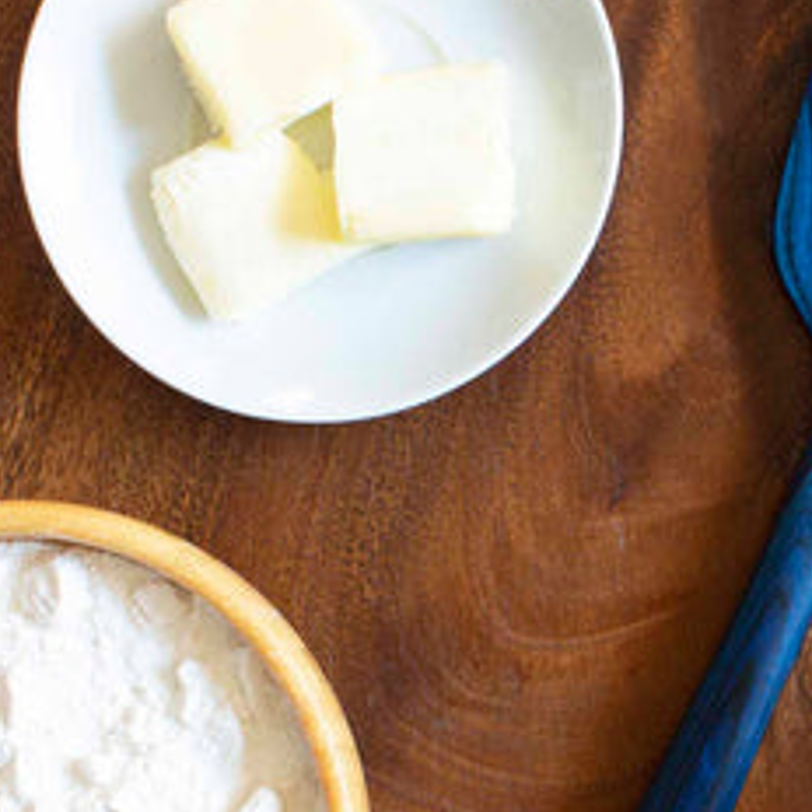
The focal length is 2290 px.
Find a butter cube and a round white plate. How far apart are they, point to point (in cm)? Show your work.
Butter cube: at (246, 222), depth ≈ 43.6 cm
Round white plate: at (425, 8), depth ≈ 45.1 cm
Offset across the image ≈ 5.5 cm
Depth offset = 45.1 - 43.6 = 1.5 cm
Total distance = √(offset across the image² + depth offset²) = √(5.5² + 1.5²) = 5.7 cm
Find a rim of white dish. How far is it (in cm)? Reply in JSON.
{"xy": [600, 29], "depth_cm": 44.1}
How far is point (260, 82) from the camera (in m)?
0.432
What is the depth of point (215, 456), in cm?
45.6
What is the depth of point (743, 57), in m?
0.459
